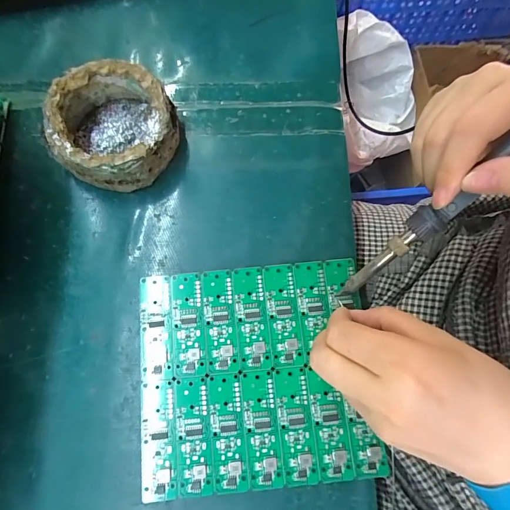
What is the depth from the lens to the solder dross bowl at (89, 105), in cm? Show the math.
Opposite edges: (42, 125), (179, 125)
Physical size across the line of sight ≈ 10.1 cm
Size in pixels = 179 - 42 = 137 px
Focal length ≈ 330 px
Distance from the camera = focal length · physical size / size in pixels = 330 · 10.1 / 137 = 24.3 cm
